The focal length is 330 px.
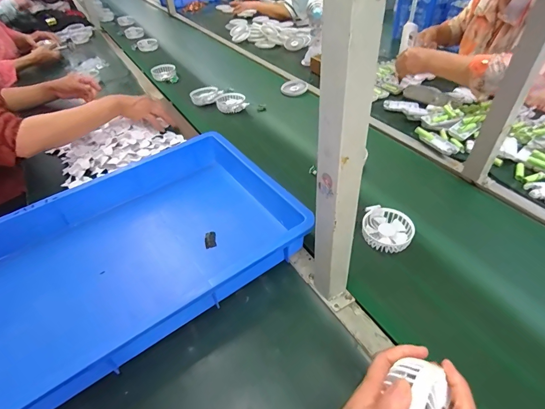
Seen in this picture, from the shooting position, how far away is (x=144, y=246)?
656mm

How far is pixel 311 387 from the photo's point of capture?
458mm

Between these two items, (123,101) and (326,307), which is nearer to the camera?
(326,307)

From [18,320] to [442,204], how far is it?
2.685 feet

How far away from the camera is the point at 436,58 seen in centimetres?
86.6

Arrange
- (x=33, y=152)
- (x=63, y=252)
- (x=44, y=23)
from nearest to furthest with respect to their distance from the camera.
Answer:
(x=63, y=252)
(x=33, y=152)
(x=44, y=23)

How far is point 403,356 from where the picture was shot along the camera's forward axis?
33.8cm

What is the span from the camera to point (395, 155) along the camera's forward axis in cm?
78.4

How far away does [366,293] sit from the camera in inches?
27.96

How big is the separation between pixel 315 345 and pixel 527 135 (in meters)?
0.672

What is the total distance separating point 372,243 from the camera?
612mm

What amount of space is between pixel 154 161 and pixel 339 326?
49.9 centimetres

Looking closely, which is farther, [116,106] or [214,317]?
[116,106]

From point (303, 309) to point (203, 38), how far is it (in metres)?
1.411

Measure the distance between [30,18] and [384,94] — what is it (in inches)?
72.16

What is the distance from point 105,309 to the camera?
618 millimetres

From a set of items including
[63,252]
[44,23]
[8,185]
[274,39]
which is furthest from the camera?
[44,23]

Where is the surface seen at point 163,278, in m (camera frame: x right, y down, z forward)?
(-0.216, 0.147, 0.666)

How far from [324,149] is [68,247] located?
55.0 cm

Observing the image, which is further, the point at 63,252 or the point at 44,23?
the point at 44,23

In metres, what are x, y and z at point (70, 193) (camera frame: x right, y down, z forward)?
(-0.397, -0.023, 0.648)

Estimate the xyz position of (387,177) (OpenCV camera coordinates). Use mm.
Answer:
(275, -65, 793)

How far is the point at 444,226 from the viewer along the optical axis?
0.697 meters
